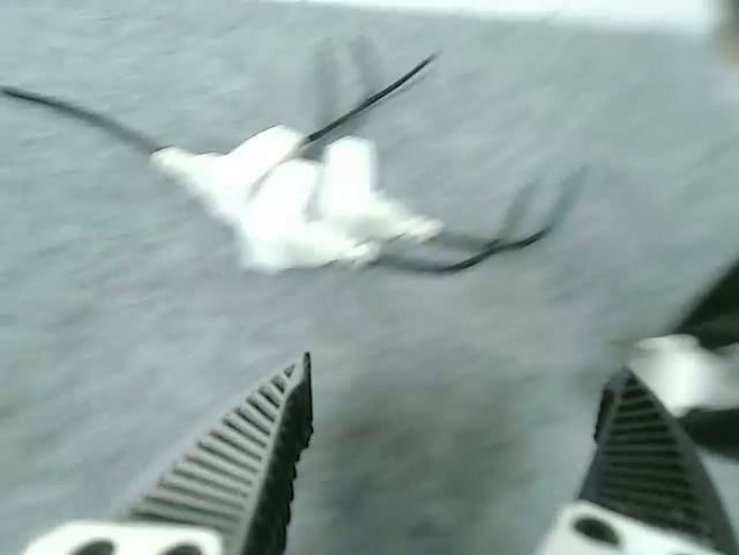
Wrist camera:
How much is the distance from the plugs at pixel (296, 207) to the spot at (574, 206) (cm)? Digits only.
Answer: 12.1
How much is the distance from the spot at (109, 441) to the spot at (603, 338) (cm)? Digits only.
Answer: 18.5
How much is the distance from the spot at (570, 256) to the spot at (194, 304) (cm)? Digits only.
Answer: 15.3
How much is the distance from the spot at (583, 49) to the spot at (424, 134) (cm)? Digits only.
Answer: 10.4
So how far away from us is the spot at (109, 441) in this picture (cm)? Digits only.
Answer: 17.1
